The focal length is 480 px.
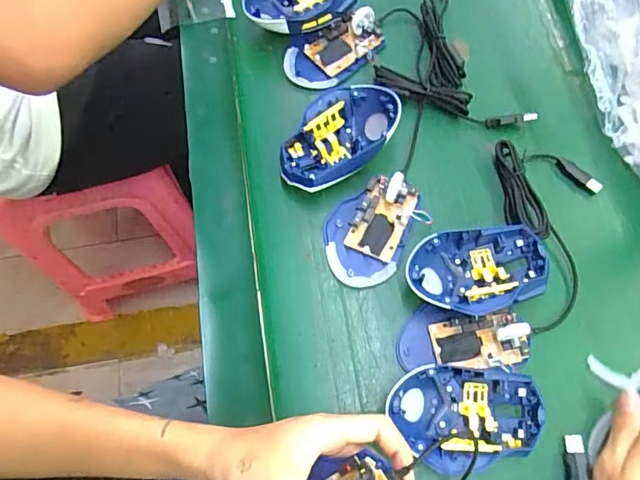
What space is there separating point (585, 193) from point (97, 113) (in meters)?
0.59

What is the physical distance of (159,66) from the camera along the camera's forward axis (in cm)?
70.6

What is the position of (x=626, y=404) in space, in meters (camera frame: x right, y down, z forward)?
(0.238, 0.127, 0.351)

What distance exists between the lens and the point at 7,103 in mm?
611

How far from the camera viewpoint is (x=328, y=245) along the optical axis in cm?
43.1

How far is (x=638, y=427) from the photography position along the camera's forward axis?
0.34 m

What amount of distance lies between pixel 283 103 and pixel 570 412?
389 millimetres

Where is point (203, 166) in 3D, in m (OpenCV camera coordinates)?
(-0.110, -0.069, 0.475)

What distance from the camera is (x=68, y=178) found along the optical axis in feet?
2.40

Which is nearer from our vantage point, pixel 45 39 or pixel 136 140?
pixel 45 39

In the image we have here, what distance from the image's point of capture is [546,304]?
1.311ft

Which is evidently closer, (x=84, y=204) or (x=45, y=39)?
(x=45, y=39)

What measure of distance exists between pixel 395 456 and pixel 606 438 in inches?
6.94

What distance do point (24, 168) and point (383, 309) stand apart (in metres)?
0.52

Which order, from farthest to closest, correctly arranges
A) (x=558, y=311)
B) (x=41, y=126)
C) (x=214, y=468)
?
(x=41, y=126) > (x=558, y=311) > (x=214, y=468)

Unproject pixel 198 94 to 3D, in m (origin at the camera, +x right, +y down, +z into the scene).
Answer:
(-0.121, -0.145, 0.505)

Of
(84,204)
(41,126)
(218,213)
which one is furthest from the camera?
(84,204)

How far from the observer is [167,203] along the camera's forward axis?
87.8 cm

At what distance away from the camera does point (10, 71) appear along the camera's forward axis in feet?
1.42

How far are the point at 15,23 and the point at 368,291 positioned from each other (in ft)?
1.15

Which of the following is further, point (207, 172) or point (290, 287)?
point (207, 172)

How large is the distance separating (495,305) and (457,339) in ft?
0.15

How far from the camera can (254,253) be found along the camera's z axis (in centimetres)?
43.7
